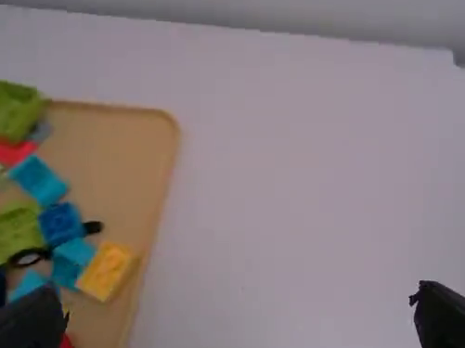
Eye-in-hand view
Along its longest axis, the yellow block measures 5.1 centimeters.
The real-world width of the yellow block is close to 3.5 centimeters.
